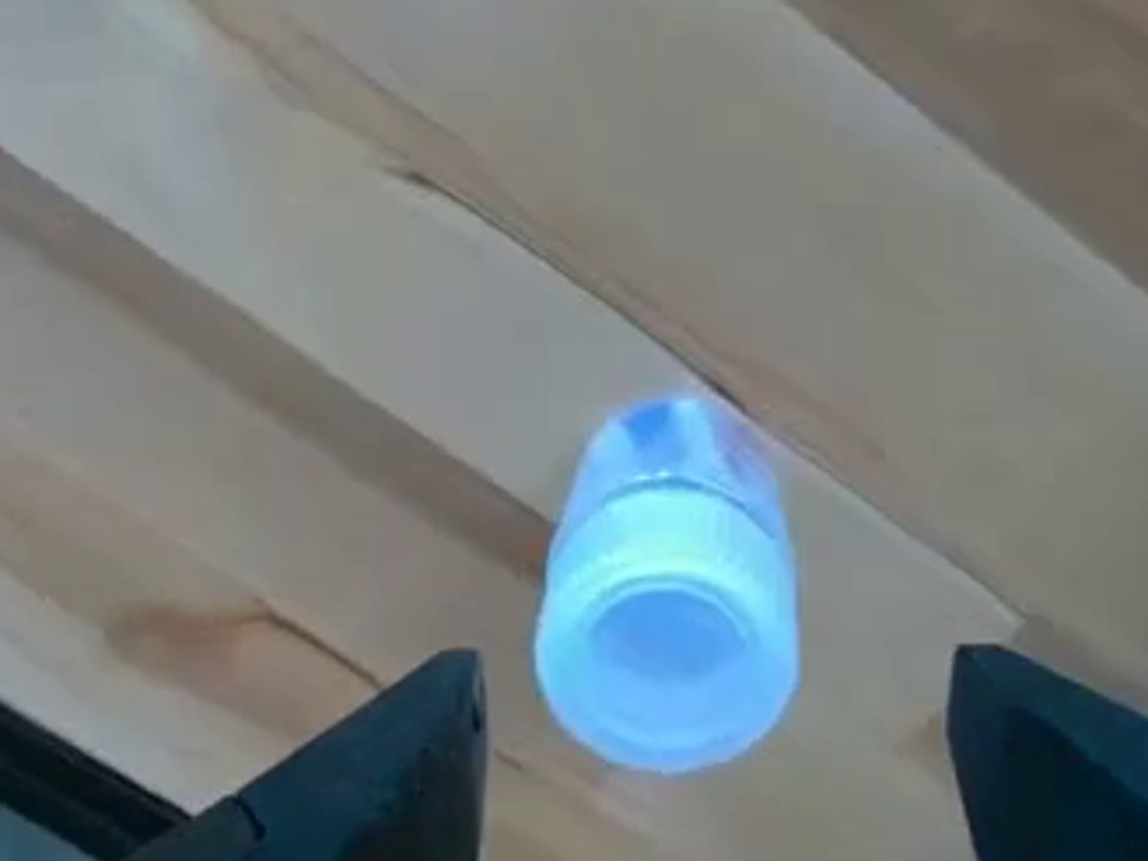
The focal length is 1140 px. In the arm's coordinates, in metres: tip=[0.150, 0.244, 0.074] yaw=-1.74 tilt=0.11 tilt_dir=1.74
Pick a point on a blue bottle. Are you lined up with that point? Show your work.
Blue bottle: pixel (670, 582)
Spot straight below the gripper: (739, 562)
Gap right in the picture ~ -0.008 m
Gap up in the picture ~ -0.002 m
Picture right, in the arm's axes = (cos(yaw), sin(yaw)) = (cos(-1.74), sin(-1.74)) = (-0.168, -0.986)
Picture up, in the arm's axes = (-sin(yaw), cos(yaw)) = (0.986, -0.168)
Move = gap right * picture right + gap up * picture up = -0.008 * (-0.168, -0.986) + (-0.002) * (0.986, -0.168) = (-0.001, 0.008) m
New position = tip + move = (0.150, 0.244) + (-0.001, 0.008) = (0.149, 0.252) m
Distance to move = sqrt((-0.001)**2 + 0.008**2) = 0.008 m
Lined up (within 0.02 m)? 0.008 < 0.02, so yes
